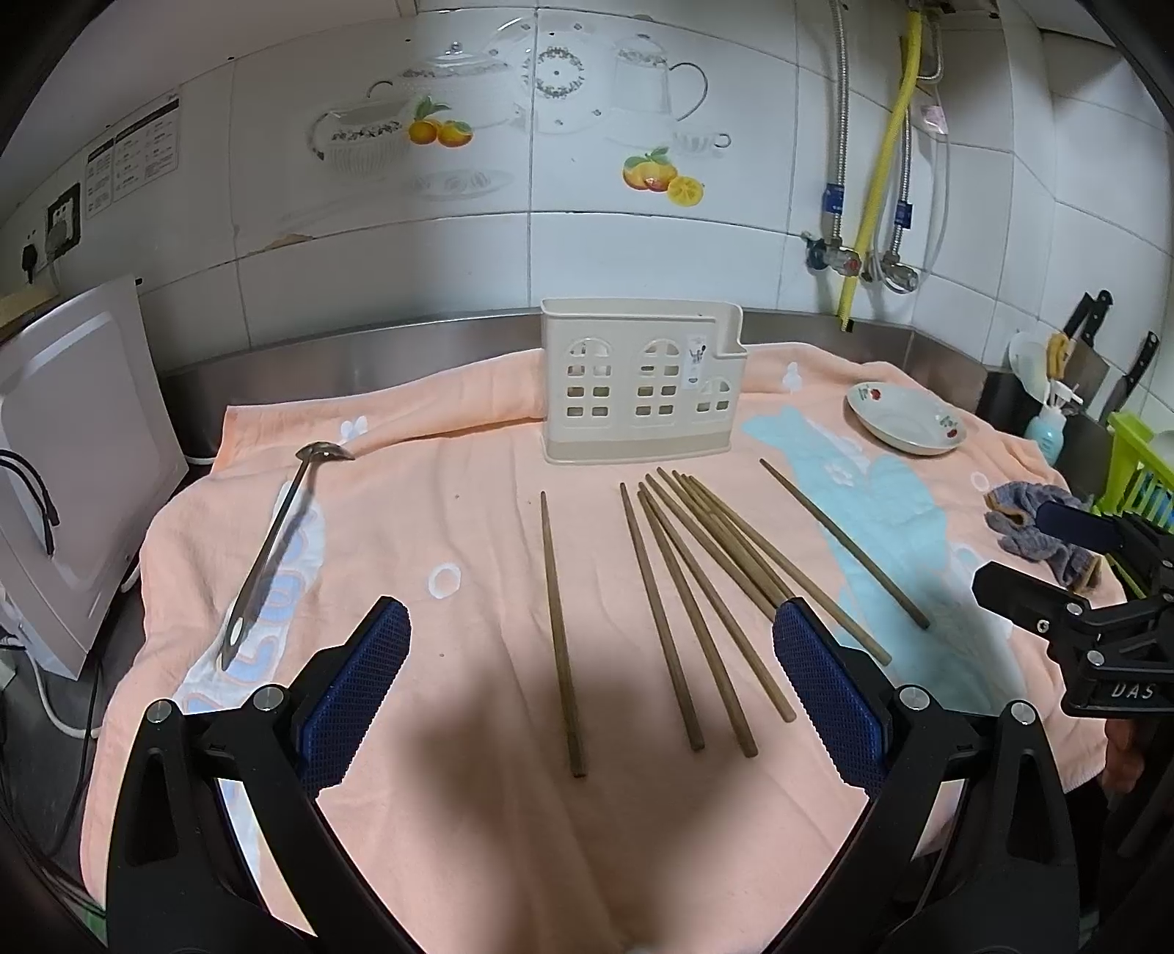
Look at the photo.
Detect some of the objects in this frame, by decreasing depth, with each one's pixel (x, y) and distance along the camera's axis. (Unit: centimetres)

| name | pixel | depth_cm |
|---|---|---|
| white plate | [913, 421] | 52.2 |
| beige plastic basket | [628, 379] | 38.5 |
| metal ladle | [316, 452] | 35.7 |
| wooden chopstick | [718, 530] | 34.4 |
| wooden chopstick | [693, 729] | 21.0 |
| wooden chopstick | [742, 730] | 20.9 |
| wooden chopstick | [577, 756] | 19.8 |
| pink towel | [529, 778] | 18.5 |

